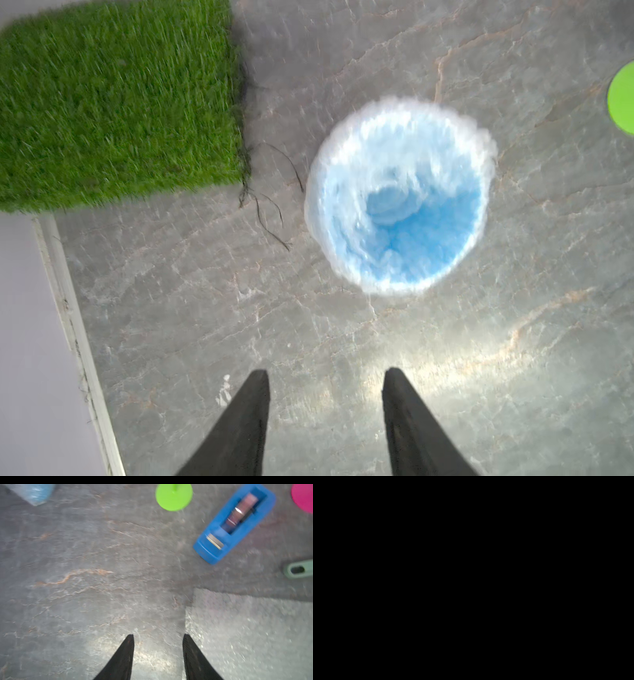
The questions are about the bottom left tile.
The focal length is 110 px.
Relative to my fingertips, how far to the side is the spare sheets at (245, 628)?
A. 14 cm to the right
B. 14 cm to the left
A.
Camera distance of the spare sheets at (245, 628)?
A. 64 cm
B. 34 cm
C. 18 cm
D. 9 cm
C.
